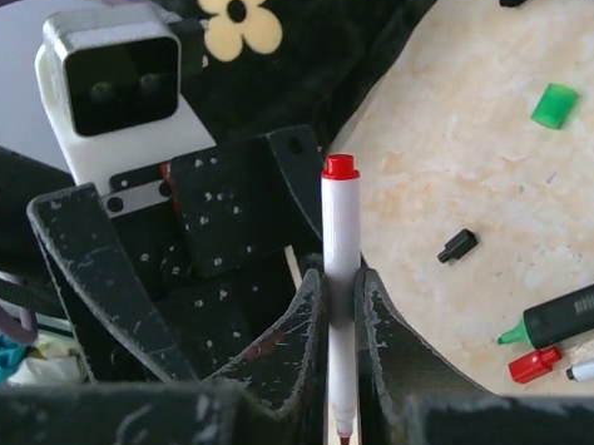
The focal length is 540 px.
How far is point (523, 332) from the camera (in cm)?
35.3
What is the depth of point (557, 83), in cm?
41.3
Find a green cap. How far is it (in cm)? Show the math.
Location: (559, 98)
Endpoints: (544, 125), (566, 87)
Span in the image = sqrt((566 - 544)^2 + (125 - 87)^2) = 44 px
Physical span: about 3.2 cm
Depth = focal length * physical span / span in the image = 540 * 3.2 / 44 = 39.3 cm
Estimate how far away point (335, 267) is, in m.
0.135
